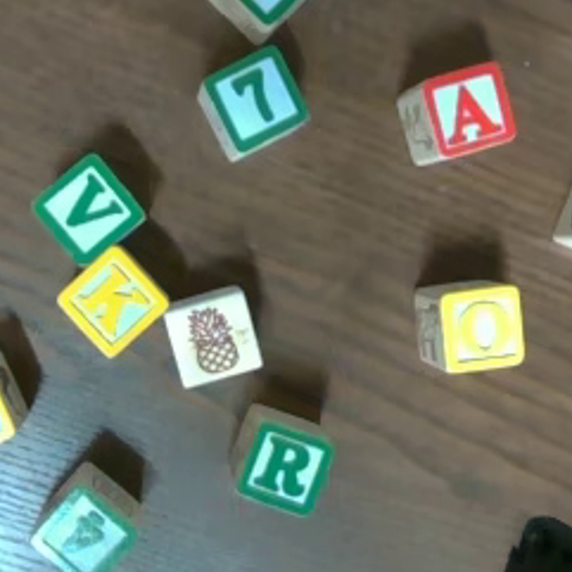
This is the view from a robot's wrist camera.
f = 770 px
Q1. To move the pineapple drawing near (x=207, y=323) onto the spot of the yellow cube near (x=471, y=338) by the shortest path, which way does it go in the image, left or right?
A1. right

Q2. If a plate must go to the left of both the block near (x=112, y=302) and the pineapple drawing near (x=207, y=323) in the image, which one must it go beside, the pineapple drawing near (x=207, y=323) or the block near (x=112, y=302)?
A2. the block

Q3. Between the block near (x=112, y=302) and the yellow cube near (x=471, y=338), which would max() with key set to pixel x return, the block near (x=112, y=302) or the yellow cube near (x=471, y=338)?
A3. the yellow cube

